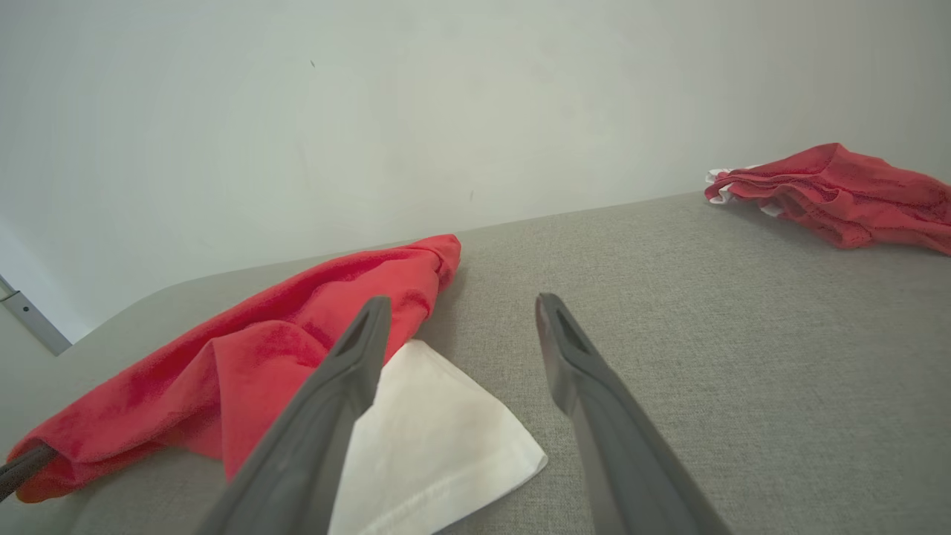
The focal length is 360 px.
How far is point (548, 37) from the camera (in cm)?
47.5
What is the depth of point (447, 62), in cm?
50.8
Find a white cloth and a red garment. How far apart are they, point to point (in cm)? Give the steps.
White cloth: at (443, 452), depth ≈ 19.2 cm
Red garment: at (863, 201), depth ≈ 23.5 cm
Difference across the image ≈ 31.8 cm
Depth difference = 23.5 − 19.2 = 4.3 cm
Straight-line distance = √(difference across the image² + depth difference²) = √(31.8² + 4.3²) = 32.1 cm
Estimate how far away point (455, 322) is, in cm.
28.4
